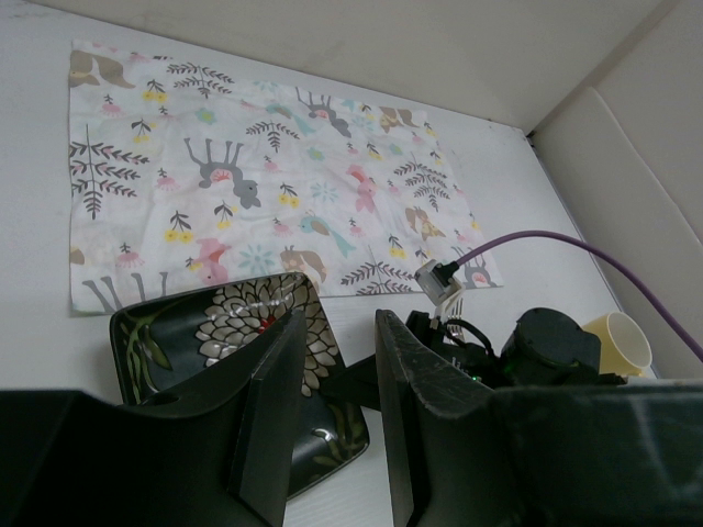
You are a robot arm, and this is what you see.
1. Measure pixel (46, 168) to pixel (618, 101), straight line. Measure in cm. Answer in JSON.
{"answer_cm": 95.2}
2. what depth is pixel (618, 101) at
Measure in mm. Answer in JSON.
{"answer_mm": 837}
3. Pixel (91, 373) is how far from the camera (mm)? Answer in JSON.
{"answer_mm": 345}
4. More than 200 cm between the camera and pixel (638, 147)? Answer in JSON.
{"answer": false}
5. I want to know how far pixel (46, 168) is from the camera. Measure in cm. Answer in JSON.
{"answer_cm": 40.9}
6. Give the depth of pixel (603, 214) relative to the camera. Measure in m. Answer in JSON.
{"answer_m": 0.864}
